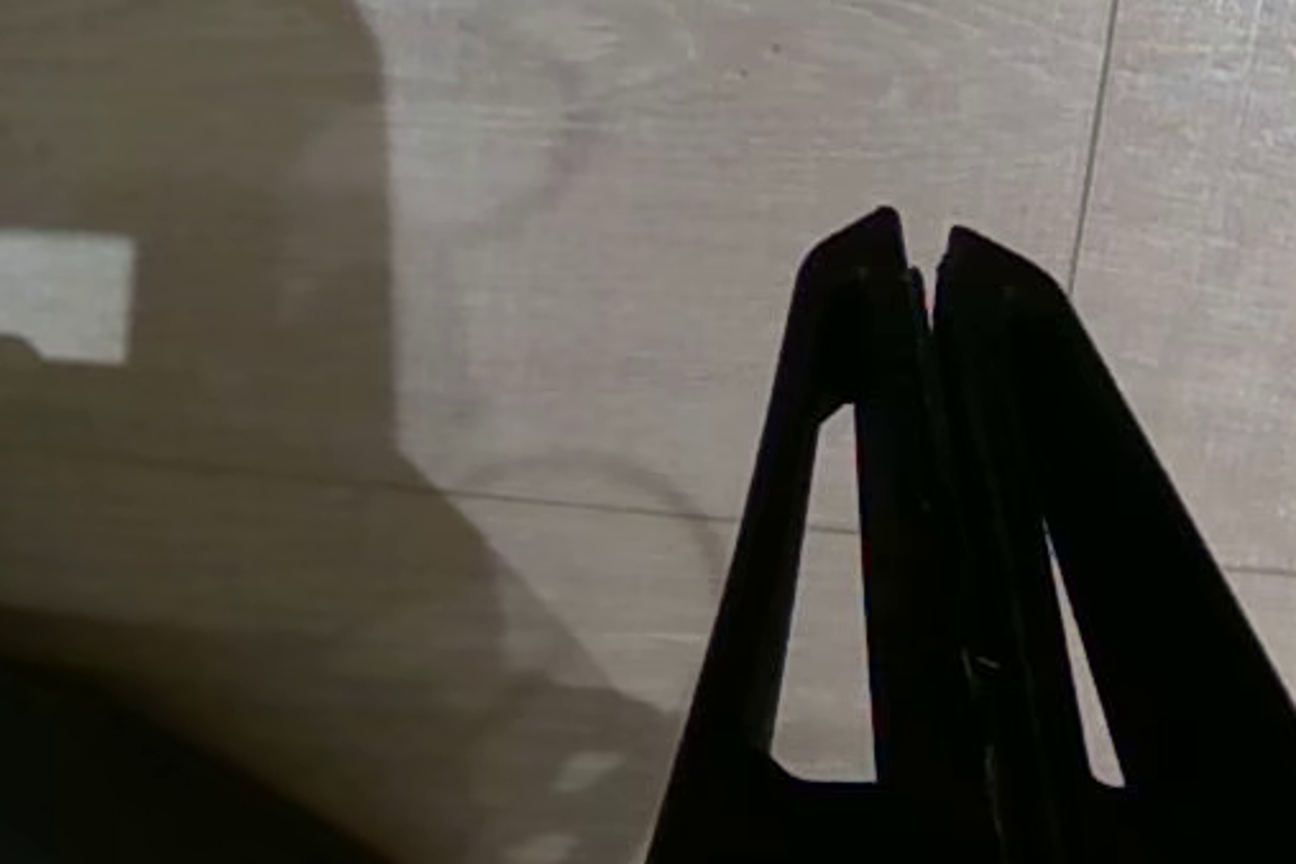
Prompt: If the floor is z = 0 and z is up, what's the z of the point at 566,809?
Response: Roughly 0.0 in

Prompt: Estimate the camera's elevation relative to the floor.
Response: Roughly 18.2 in

